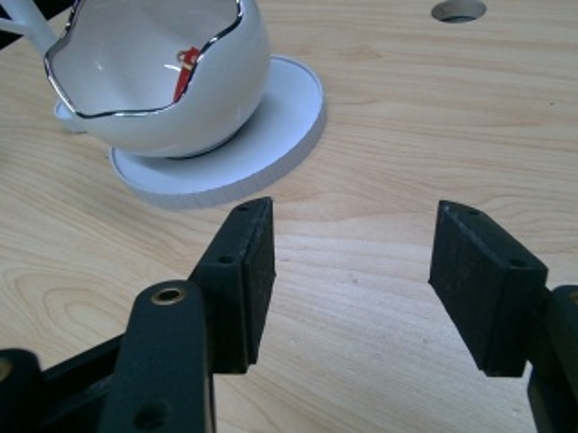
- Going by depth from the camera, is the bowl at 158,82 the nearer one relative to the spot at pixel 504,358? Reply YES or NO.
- NO
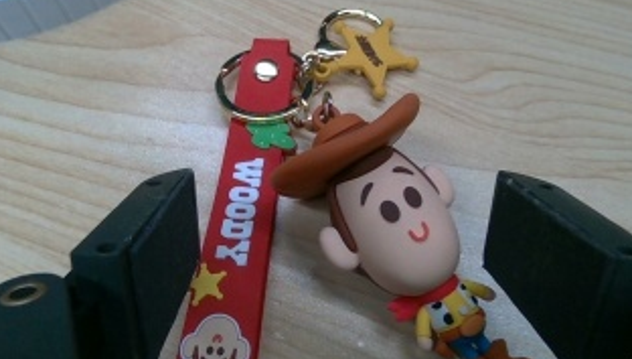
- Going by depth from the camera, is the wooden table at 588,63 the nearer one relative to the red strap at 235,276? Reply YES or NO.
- NO
